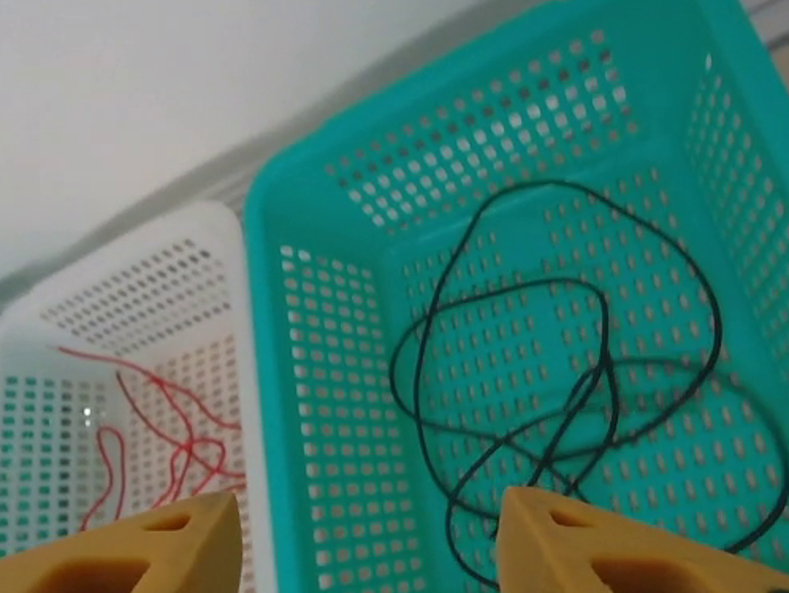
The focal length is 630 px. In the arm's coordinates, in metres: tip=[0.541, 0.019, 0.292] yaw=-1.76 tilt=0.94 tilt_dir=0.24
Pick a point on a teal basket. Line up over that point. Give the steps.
Teal basket: at (634, 89)
Where the gripper would land: (643, 524)
Error right in the image ≈ 0.034 m
Error up in the image ≈ 0.212 m
Image right, in the arm's axes = (cos(yaw), sin(yaw)) = (cos(-1.76), sin(-1.76)) = (-0.188, -0.982)
Image up, in the arm's axes = (-sin(yaw), cos(yaw)) = (0.982, -0.188)
Move = error right × image right + error up × image up = 0.034 × (-0.188, -0.982) + 0.212 × (0.982, -0.188) = (0.202, -0.073) m
Goal = tip + move = (0.541, 0.019) + (0.202, -0.073) = (0.743, -0.054) m
Distance to move = √(0.202² + (-0.073)²) = 0.215 m
Lined up before the move (within 0.02 m)? 0.215 ≥ 0.02, so no
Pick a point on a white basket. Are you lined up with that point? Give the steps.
White basket: at (159, 300)
Where the gripper would land: (643, 524)
Error right in the image ≈ -0.309 m
Error up in the image ≈ 0.158 m
Image right, in the arm's axes = (cos(yaw), sin(yaw)) = (cos(-1.76), sin(-1.76)) = (-0.188, -0.982)
Image up, in the arm's axes = (-sin(yaw), cos(yaw)) = (0.982, -0.188)
Move = error right × image right + error up × image up = -0.309 × (-0.188, -0.982) + 0.158 × (0.982, -0.188) = (0.213, 0.274) m
Goal = tip + move = (0.541, 0.019) + (0.213, 0.274) = (0.754, 0.293) m
Distance to move = √(0.213² + 0.274²) = 0.347 m
Lined up (within 0.02 m)? 0.347 ≥ 0.02, so no
